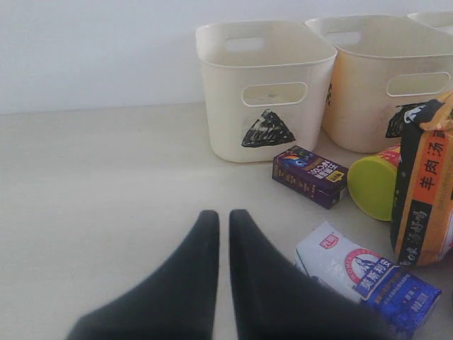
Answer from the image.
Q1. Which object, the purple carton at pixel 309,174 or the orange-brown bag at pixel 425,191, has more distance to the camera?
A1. Farther: the purple carton

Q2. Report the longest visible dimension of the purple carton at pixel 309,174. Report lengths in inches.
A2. My estimate is 4 inches.

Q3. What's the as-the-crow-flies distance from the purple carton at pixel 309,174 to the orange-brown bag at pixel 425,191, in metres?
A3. About 0.14 metres.

